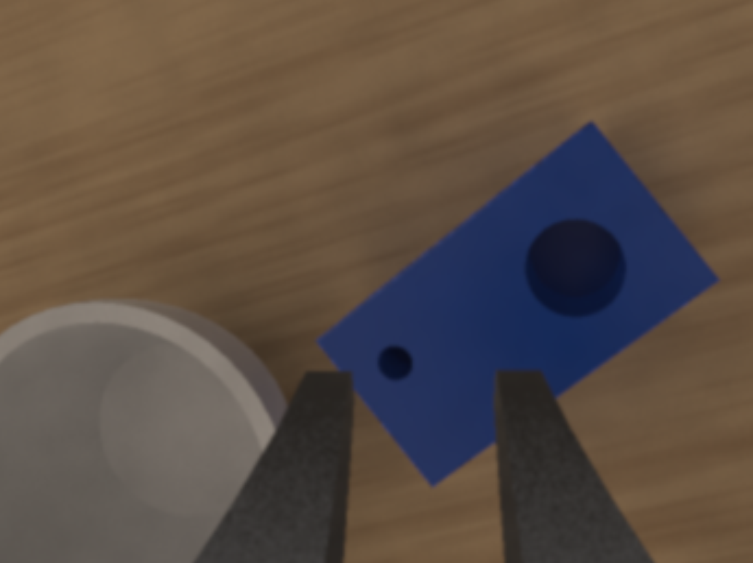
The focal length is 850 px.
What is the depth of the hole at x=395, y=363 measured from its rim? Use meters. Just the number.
0.013
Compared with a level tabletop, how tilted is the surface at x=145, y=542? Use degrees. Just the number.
59
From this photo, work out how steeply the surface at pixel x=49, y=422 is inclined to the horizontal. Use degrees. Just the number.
63
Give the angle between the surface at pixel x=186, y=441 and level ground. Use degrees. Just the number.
0
